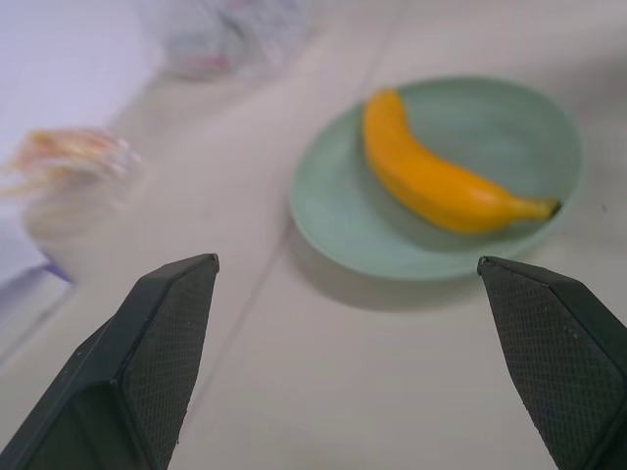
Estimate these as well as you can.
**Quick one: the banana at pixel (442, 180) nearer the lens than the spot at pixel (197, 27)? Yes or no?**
yes

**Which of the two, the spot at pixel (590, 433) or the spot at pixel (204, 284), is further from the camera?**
the spot at pixel (204, 284)

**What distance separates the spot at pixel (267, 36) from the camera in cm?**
48.0 cm

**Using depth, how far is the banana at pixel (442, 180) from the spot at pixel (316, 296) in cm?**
10.6 cm

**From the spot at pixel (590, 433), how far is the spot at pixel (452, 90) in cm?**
29.3 cm

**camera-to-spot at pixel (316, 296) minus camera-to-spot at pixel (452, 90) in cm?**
-5.3 cm

